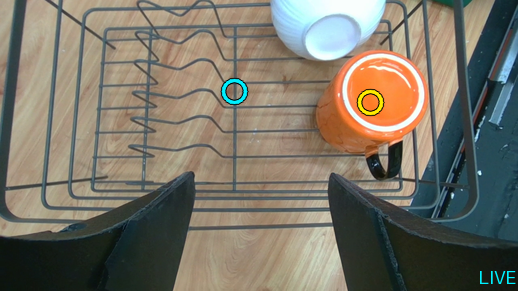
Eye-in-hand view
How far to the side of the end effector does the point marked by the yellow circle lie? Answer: right 9.2 cm
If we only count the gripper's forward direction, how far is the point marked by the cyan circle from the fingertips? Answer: roughly 19.4 cm
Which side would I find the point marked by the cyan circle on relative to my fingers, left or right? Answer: left
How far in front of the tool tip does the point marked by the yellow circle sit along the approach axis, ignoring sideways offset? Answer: roughly 9.3 cm
